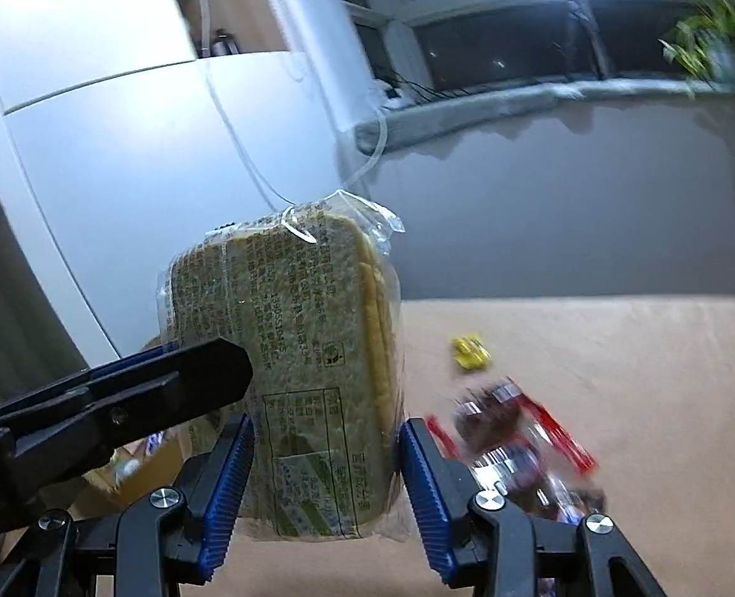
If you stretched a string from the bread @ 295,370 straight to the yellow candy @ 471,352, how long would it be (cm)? 24.0 cm
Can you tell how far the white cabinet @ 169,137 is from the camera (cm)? 43.8 cm
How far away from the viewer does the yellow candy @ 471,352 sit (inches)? 12.6 in
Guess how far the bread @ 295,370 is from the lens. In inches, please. 4.2 in
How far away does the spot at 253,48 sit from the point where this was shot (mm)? 716 mm
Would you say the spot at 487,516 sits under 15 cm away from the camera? yes
